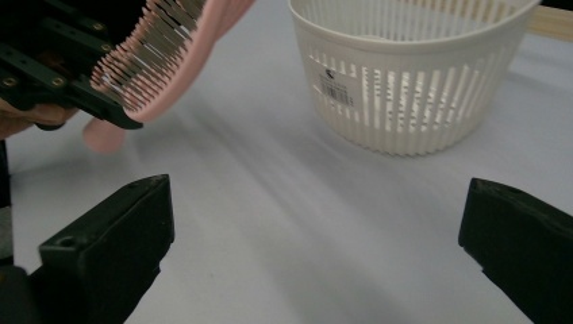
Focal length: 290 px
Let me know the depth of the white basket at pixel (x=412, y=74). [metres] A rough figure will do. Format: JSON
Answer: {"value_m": 0.17}
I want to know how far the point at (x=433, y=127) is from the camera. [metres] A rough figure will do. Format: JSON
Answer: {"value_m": 0.20}
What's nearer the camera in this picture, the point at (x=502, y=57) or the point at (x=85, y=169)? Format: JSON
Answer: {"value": "point at (x=502, y=57)"}
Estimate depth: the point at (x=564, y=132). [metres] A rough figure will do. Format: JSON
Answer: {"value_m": 0.21}
